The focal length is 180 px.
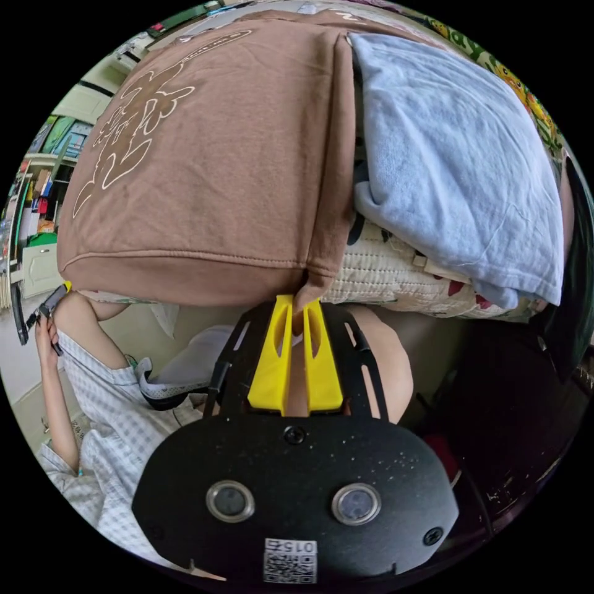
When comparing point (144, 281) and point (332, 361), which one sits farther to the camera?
point (144, 281)

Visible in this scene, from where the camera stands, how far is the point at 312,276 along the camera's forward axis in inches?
5.25

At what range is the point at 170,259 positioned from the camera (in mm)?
121

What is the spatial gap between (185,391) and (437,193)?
0.454m

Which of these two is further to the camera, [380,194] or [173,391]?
[173,391]

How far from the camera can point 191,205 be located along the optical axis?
4.36 inches

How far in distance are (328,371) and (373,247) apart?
4.33 inches

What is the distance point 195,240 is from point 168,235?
2.8 centimetres

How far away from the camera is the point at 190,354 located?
0.447 meters

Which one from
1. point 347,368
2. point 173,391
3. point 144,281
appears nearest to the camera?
point 347,368

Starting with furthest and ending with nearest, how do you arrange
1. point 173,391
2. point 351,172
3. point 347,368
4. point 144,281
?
point 173,391 > point 144,281 > point 351,172 > point 347,368

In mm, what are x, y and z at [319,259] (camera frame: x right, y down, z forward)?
(16, -31, 129)

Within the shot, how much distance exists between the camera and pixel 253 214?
0.116 m

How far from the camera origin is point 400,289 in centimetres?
15.9

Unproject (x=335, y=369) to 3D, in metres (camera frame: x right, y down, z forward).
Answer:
(0.016, 0.029, 0.072)

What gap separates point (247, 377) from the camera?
0.068 m

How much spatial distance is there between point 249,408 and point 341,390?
0.037 metres

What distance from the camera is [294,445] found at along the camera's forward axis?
1.65 inches

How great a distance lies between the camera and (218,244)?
4.72 inches

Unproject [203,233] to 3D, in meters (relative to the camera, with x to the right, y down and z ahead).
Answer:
(-0.071, -0.051, 0.116)

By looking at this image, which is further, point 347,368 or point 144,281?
point 144,281

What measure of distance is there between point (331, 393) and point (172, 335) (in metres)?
0.914
